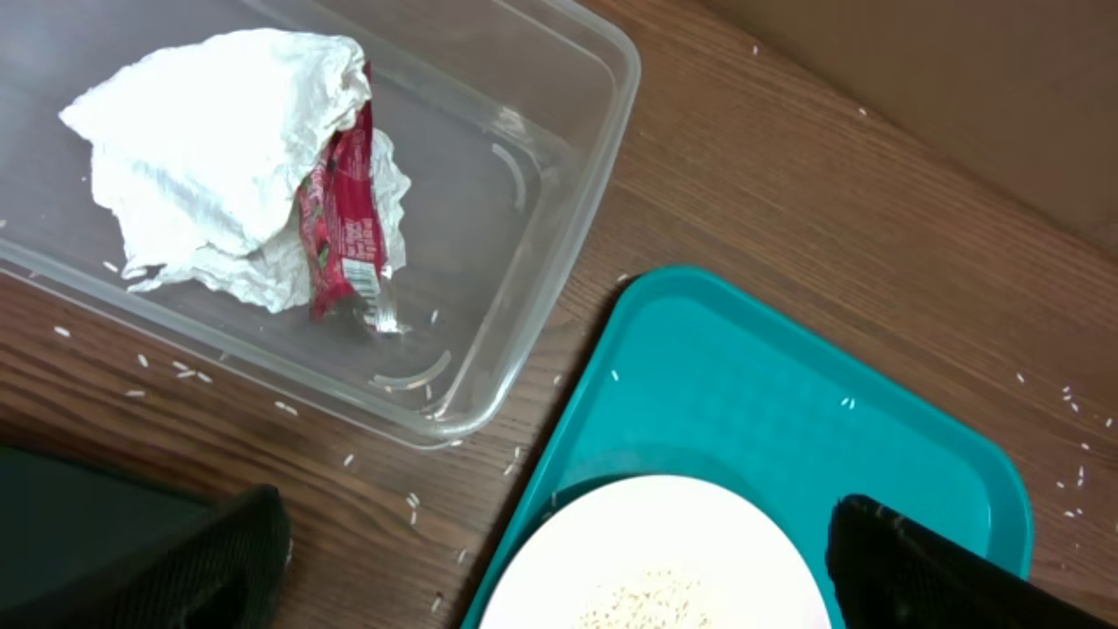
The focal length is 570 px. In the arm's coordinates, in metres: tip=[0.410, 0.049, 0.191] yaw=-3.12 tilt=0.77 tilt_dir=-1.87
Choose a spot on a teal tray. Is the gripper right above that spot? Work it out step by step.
Teal tray: pixel (720, 409)
Going straight down, the gripper lands at: (441, 485)
Offset right in the picture ≈ 0.155 m
Offset up in the picture ≈ 0.042 m
Picture right, in the arm's axes = (cos(yaw), sin(yaw)) = (cos(-3.12), sin(-3.12)) = (-1.000, -0.022)
Picture up, in the arm's axes = (-sin(yaw), cos(yaw)) = (0.022, -1.000)
Move = offset right × picture right + offset up × picture up = 0.155 × (-1.000, -0.022) + 0.042 × (0.022, -1.000) = (-0.154, -0.045) m
New position = tip + move = (0.410, 0.049) + (-0.154, -0.045) = (0.256, 0.004) m
Distance to move = √((-0.154)² + (-0.045)²) = 0.160 m
Lined up (within 0.02 m)? 0.160 ≥ 0.02, so no
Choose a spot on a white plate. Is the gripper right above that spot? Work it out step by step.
White plate: pixel (666, 525)
Going straight down, the gripper lands at: (441, 485)
Offset right in the picture ≈ 0.113 m
Offset up in the picture ≈ -0.019 m
Picture right, in the arm's axes = (cos(yaw), sin(yaw)) = (cos(-3.12), sin(-3.12)) = (-1.000, -0.022)
Picture up, in the arm's axes = (-sin(yaw), cos(yaw)) = (0.022, -1.000)
Move = offset right × picture right + offset up × picture up = 0.113 × (-1.000, -0.022) + (-0.019) × (0.022, -1.000) = (-0.113, 0.017) m
New position = tip + move = (0.410, 0.049) + (-0.113, 0.017) = (0.297, 0.066) m
Distance to move = √((-0.113)² + 0.017²) = 0.114 m
Lined up (within 0.02 m)? 0.114 ≥ 0.02, so no
